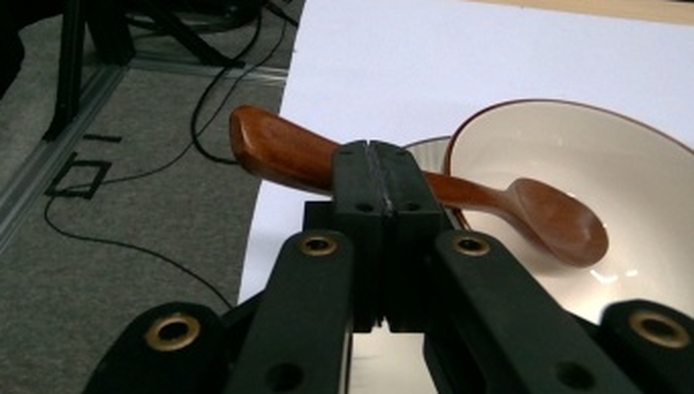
Input: Tell me how far into the scene the spoon @ (540, 220) sits, measured from the camera. Measure in meters. No need to be exact. Digits only.
Output: 0.17
Input: At what distance from the camera does the surface at (341, 47) appear in meters? No need to be exact. Digits only.
Output: 0.33
Input: Between the surface at (323, 252) and the surface at (116, 19), which is nearer the lens?
Output: surface at (323, 252)
Input: hey which is further back, the surface at (31, 309) or the surface at (607, 198)
Output: surface at (31, 309)
Input: Depth to the surface at (303, 289), please. Measure in meters. No need to be exact. Digits only.
Output: 0.06
Input: Is the surface at (682, 72) nearer than 0.8m to the camera or not? Answer yes or no.
Output: Yes.
